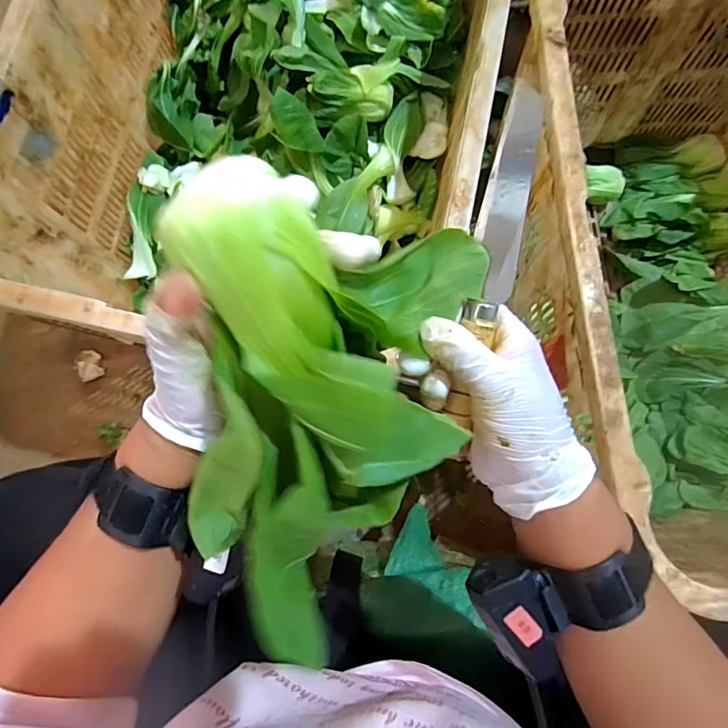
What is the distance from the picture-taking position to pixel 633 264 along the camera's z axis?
0.768 metres

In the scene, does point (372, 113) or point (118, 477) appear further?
point (372, 113)

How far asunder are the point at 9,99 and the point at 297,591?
1.791 feet

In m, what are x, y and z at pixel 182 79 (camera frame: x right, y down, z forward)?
(-0.256, -0.401, 0.690)

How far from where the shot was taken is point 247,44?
0.655 meters

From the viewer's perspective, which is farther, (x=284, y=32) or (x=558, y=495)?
(x=284, y=32)

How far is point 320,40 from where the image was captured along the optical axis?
1.948 ft

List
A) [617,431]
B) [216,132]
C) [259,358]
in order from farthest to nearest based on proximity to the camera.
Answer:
1. [216,132]
2. [617,431]
3. [259,358]

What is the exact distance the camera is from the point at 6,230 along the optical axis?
0.505 m

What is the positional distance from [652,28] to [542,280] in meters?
0.374

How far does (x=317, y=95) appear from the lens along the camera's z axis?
1.941 ft

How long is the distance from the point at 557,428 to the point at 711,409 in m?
0.635

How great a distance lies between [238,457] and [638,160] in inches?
34.26

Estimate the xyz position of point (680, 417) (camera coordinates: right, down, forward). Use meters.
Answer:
(0.477, 0.081, 0.738)

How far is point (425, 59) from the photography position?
63.4 cm

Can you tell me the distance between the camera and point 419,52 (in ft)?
2.067

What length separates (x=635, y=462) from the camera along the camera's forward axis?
1.287ft

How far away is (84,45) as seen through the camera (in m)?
0.568

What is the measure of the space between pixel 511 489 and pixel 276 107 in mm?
501

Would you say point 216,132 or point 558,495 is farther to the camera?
point 216,132

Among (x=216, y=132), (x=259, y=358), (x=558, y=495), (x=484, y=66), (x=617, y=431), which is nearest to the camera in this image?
(x=259, y=358)

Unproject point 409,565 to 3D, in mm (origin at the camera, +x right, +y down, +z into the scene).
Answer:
(50, 222, 539)

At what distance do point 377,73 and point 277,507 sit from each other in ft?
1.970
